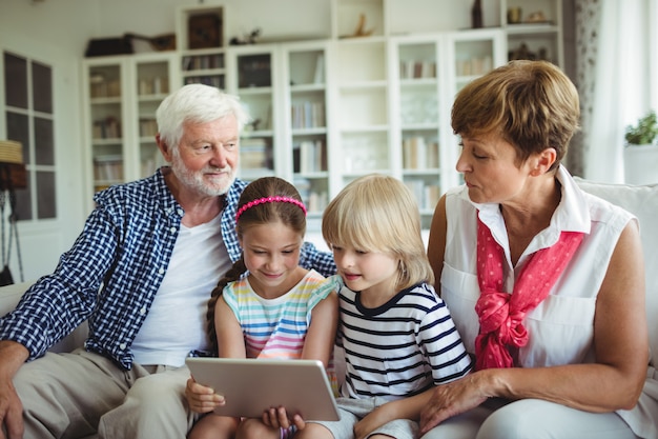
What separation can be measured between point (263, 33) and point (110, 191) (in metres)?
4.08

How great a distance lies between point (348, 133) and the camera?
5289 millimetres

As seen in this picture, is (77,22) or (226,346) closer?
(226,346)

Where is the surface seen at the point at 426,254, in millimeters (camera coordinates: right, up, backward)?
(250, -89, -1479)

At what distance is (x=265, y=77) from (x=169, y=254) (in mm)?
3784

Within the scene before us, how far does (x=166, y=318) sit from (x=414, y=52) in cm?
403

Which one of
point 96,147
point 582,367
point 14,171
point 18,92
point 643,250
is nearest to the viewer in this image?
point 582,367

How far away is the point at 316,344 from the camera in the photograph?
1381 mm

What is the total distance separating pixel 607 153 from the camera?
3896 mm

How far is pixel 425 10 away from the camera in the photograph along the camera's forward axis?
5.20 m

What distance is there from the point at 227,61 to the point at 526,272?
4462 millimetres

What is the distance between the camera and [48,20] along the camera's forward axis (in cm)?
516

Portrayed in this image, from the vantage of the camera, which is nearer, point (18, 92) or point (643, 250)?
point (643, 250)

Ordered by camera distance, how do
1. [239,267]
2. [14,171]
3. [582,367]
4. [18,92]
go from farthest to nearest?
[18,92], [14,171], [239,267], [582,367]

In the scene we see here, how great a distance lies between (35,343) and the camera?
145 centimetres

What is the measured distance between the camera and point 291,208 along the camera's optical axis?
4.67 ft

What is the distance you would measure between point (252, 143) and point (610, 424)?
14.6ft

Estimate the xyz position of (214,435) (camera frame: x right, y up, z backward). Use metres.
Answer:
(-0.27, -0.50, -1.34)

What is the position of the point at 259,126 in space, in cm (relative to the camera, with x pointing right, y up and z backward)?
(-65, 86, -532)

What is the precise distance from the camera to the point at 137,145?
18.0ft

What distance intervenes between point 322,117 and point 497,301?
4.13 m

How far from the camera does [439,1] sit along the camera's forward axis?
5184mm

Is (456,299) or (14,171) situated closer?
(456,299)
